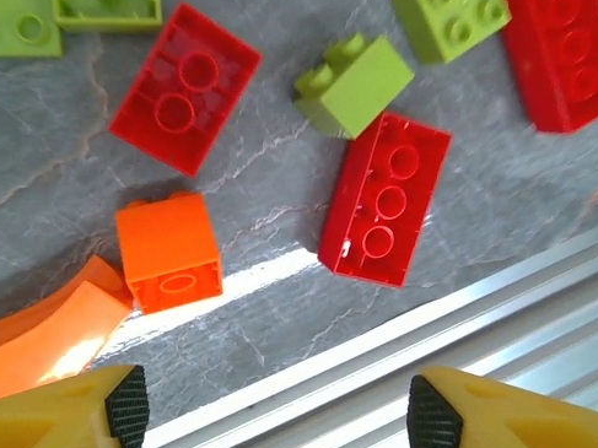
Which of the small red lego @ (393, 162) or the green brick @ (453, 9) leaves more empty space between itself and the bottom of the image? the green brick
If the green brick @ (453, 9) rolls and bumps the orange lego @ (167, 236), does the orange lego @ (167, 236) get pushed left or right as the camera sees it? left
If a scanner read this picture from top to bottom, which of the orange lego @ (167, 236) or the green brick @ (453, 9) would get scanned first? the green brick
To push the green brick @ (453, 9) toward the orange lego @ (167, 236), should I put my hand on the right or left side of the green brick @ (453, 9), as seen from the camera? right
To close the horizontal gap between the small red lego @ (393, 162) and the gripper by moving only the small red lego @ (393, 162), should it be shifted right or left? left
